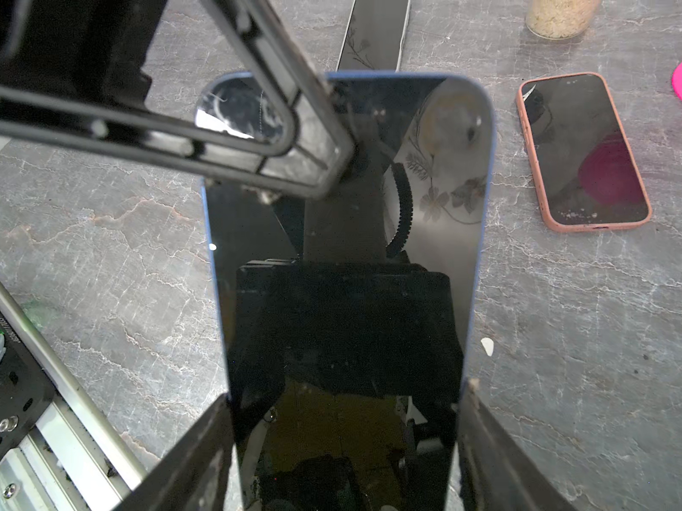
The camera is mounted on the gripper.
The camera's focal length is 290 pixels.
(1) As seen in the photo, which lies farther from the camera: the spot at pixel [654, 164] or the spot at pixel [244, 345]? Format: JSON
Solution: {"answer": "spot at pixel [654, 164]"}
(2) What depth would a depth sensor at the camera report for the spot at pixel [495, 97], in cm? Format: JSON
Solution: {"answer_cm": 29.5}
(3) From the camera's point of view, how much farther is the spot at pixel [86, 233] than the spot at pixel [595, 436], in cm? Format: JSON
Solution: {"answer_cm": 14.8}
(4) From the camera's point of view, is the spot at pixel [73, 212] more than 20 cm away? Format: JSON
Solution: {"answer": true}
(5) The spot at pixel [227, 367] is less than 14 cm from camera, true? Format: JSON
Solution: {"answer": true}
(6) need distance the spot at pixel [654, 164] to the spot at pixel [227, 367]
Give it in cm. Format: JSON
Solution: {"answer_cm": 35.6}
